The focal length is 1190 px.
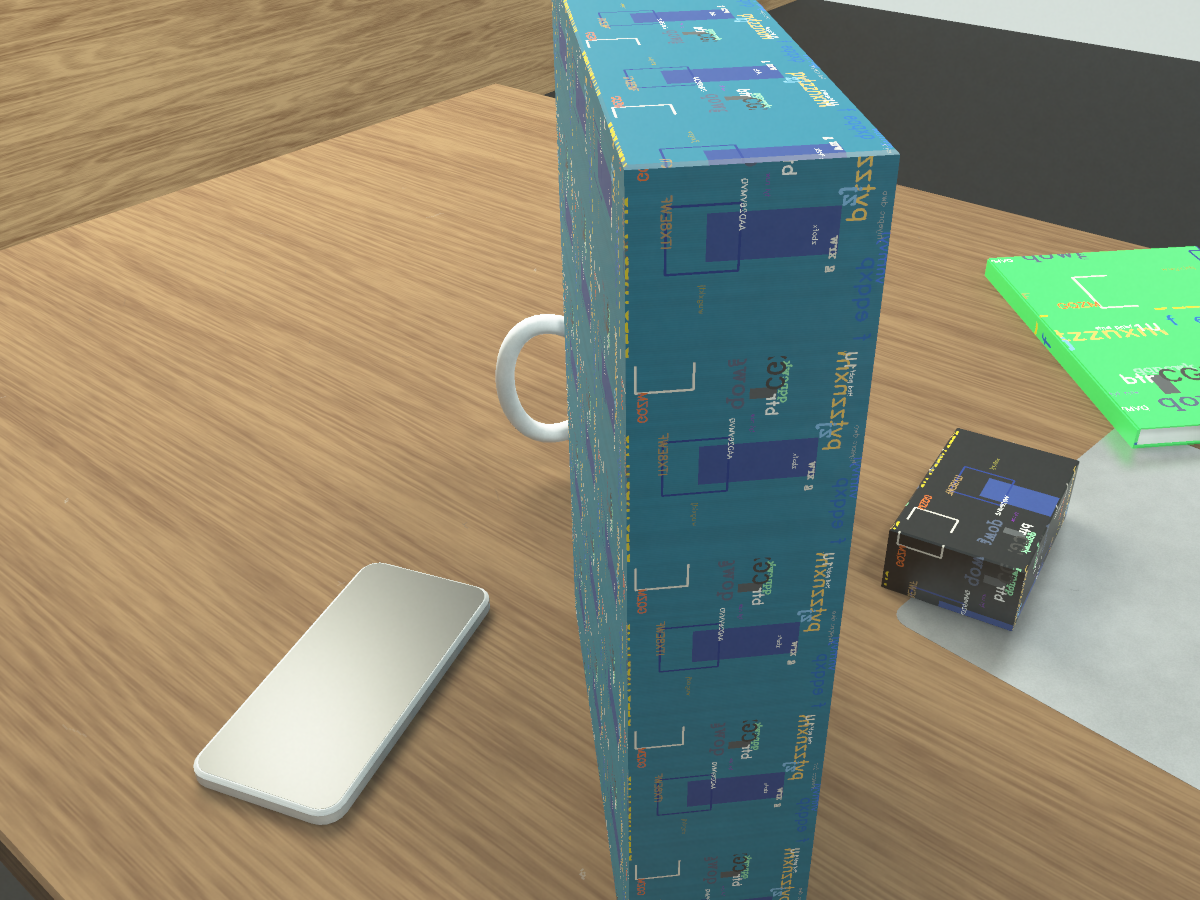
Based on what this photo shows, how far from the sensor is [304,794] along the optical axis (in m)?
0.46

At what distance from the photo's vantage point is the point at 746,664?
31.6 centimetres

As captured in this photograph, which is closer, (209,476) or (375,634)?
(375,634)

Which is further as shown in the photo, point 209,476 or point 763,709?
point 209,476

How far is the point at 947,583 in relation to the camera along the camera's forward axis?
0.54 metres

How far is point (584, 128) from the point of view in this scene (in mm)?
317

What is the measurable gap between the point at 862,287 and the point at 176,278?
714mm

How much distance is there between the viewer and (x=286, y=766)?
18.42 inches

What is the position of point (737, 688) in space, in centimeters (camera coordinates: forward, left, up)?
(32.1, -3.7, -6.5)

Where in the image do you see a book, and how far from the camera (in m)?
(1119,332), 0.742 m

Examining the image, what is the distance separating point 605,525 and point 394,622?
21.9 cm

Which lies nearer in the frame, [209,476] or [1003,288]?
[209,476]

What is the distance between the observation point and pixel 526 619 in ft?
1.80

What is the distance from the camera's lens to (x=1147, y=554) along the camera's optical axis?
0.58 metres

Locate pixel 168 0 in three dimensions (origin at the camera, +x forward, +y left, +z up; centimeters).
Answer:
(307.6, 111.9, 116.6)

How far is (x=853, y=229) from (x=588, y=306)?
0.375ft

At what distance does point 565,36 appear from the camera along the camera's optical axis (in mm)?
357

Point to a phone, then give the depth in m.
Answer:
[343,694], 0.500 m

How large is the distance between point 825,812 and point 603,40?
0.30 metres
